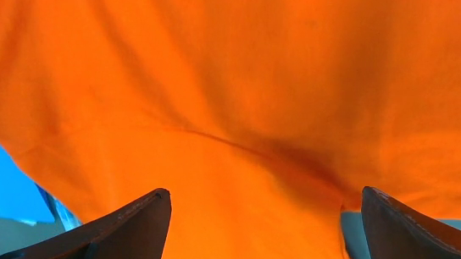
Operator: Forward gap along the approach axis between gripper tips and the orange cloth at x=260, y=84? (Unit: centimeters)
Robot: 5.2cm
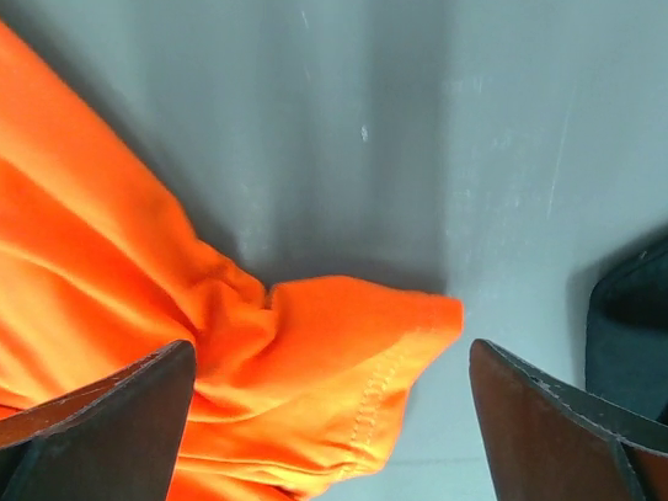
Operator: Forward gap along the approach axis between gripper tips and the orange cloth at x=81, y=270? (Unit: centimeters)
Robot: 1.7cm
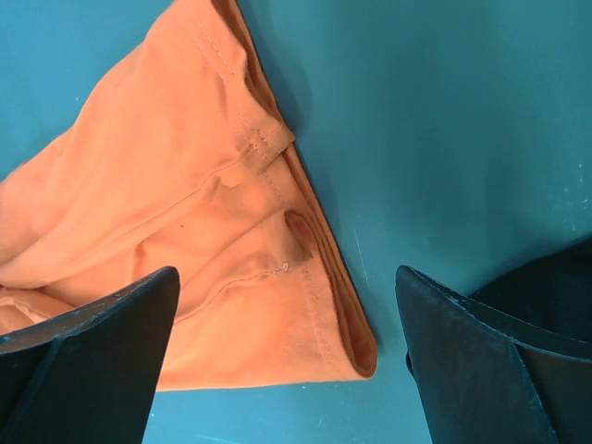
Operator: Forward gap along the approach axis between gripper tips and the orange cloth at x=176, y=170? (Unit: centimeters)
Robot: 7.5cm
